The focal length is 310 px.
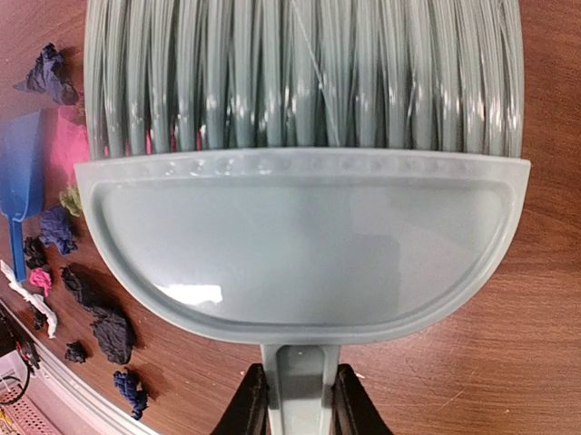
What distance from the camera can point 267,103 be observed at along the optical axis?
0.218 ft

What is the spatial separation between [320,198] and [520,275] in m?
0.12

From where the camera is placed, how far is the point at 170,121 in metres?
0.07

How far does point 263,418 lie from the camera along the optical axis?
80 mm

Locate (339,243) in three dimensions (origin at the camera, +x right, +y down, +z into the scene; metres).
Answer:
(0.010, 0.006, 0.070)

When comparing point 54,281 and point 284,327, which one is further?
point 54,281

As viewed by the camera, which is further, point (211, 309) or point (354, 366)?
point (354, 366)

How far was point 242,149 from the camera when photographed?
0.226 ft

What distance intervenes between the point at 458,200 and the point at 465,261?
16mm

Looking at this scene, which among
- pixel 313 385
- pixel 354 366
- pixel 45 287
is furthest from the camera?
pixel 45 287

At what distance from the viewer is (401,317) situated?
0.246 ft

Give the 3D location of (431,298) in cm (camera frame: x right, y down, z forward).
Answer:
(3.5, 2.2, 7.3)

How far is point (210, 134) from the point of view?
0.07 meters

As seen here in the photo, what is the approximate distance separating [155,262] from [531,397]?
0.677 ft

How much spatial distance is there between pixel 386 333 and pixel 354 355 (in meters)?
0.09

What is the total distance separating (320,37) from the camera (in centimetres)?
6.1

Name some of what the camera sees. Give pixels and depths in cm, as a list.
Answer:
- mint brush (300, 227): 6.9 cm

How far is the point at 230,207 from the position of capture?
2.73 inches
